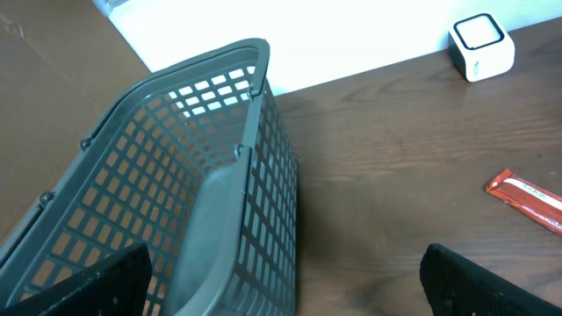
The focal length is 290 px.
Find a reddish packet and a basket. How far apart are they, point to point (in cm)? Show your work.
Reddish packet: at (537, 203), depth ≈ 38.1 cm
Basket: at (176, 183), depth ≈ 60.0 cm
Difference across the image ≈ 56.7 cm
Depth difference = 60.0 - 38.1 = 21.9 cm
Straight-line distance = sqrt(difference across the image^2 + depth difference^2) = sqrt(56.7^2 + 21.9^2) = 60.8 cm
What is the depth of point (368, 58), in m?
0.730
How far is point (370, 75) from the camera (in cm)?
73.2
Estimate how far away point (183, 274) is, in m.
0.522
